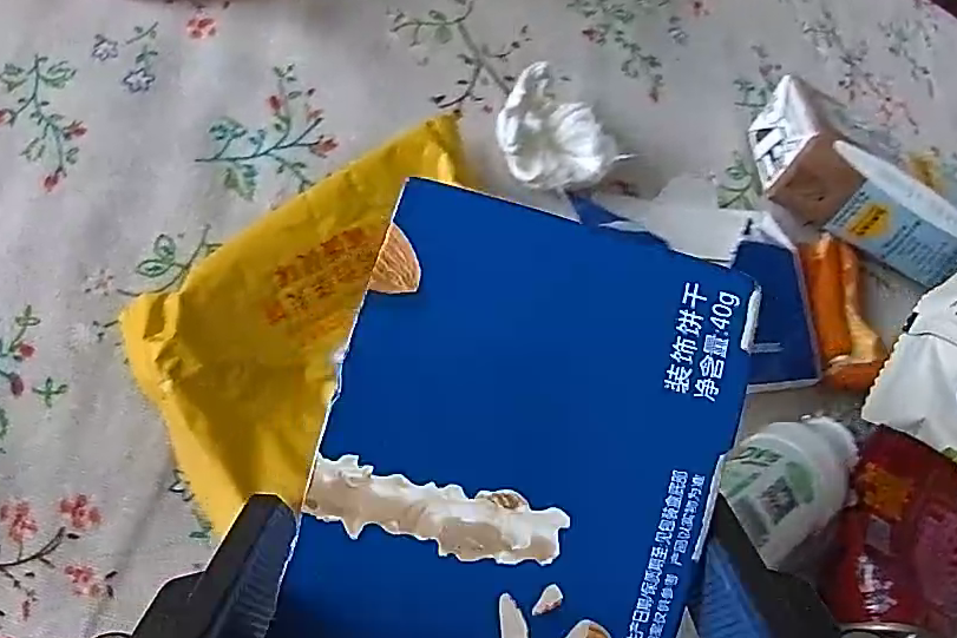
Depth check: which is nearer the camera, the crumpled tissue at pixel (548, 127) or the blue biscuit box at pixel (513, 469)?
The blue biscuit box
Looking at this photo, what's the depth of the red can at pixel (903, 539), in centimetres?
20.6 centimetres
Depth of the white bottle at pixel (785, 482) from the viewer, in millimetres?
188 millimetres
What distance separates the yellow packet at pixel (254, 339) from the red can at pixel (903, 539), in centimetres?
21.2 centimetres
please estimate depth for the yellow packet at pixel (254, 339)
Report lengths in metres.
0.177 metres
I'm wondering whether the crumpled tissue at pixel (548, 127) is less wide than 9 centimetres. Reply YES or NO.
YES
